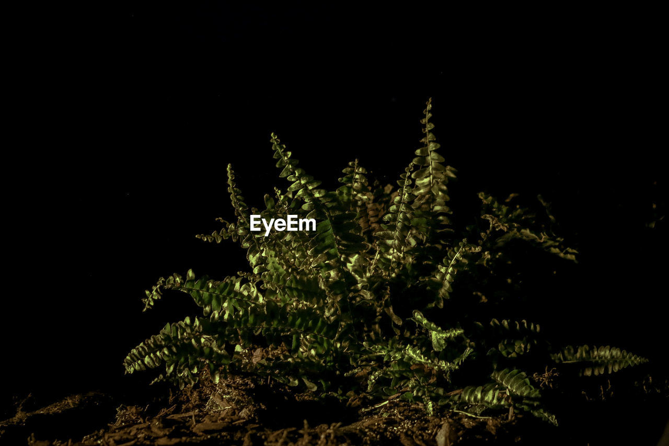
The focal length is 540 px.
Prompt: What's the range from the camera to the clump of vegetation at <373, 297>, in inches? No need to be exact. Return JSON.
Response: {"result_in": 26}

Prompt: In the real world, how long is the clump of vegetation at <373, 297>, in inches? No need to be exact. Return JSON.
Response: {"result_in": 24}

